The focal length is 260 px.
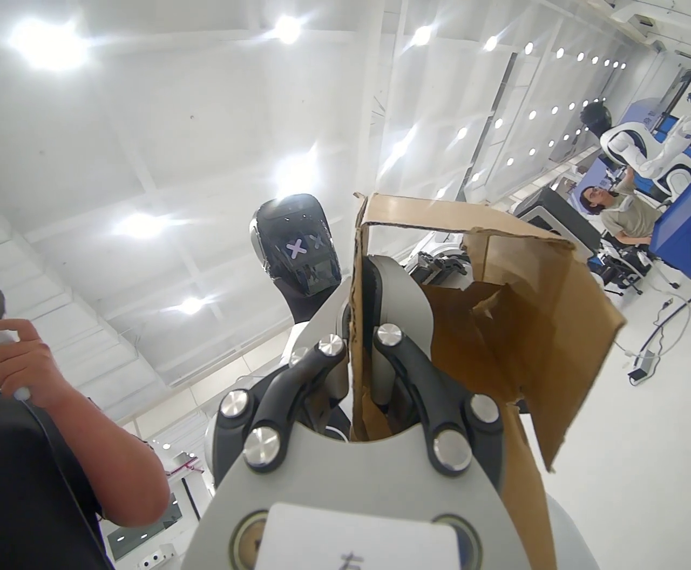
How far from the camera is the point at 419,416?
66mm

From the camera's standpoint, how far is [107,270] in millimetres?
3237

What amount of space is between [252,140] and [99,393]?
4732 millimetres

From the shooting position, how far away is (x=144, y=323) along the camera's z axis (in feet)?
12.571

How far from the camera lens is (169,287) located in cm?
376.4

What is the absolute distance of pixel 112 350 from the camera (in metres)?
3.567

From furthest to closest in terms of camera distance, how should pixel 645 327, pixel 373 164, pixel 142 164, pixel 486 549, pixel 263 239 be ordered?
pixel 373 164, pixel 142 164, pixel 645 327, pixel 263 239, pixel 486 549

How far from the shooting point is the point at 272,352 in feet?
16.279

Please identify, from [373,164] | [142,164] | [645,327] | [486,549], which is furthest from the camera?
[373,164]

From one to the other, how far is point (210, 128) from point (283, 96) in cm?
100.7

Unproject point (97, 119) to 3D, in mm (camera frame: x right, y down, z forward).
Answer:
(-2833, -1649, 2492)

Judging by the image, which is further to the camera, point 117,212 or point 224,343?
point 224,343

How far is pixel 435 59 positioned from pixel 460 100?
0.913 m

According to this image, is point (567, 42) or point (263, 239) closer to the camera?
point (263, 239)

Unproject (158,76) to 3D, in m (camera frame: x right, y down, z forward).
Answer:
(-2.161, -2.108, 2.563)

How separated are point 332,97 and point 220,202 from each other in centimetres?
213.2

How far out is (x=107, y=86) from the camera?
238.7cm

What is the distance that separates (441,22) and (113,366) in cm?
718.2

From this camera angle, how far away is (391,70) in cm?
363.8

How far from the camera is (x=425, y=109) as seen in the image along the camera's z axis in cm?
425.5

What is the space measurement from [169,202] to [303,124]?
207.4 cm

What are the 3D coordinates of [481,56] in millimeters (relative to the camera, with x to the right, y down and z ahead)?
(2108, -3632, 4210)

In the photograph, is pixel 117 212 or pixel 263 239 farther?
pixel 117 212
